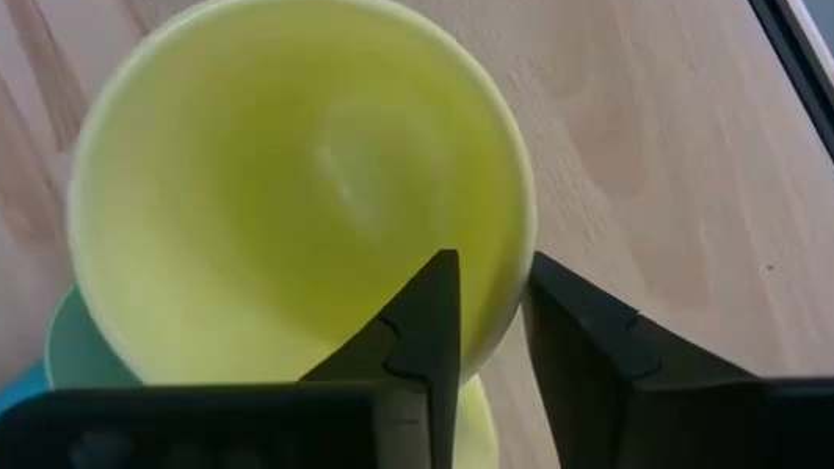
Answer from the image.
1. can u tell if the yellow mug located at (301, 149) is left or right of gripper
left
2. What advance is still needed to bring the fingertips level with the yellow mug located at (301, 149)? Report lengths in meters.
0.033
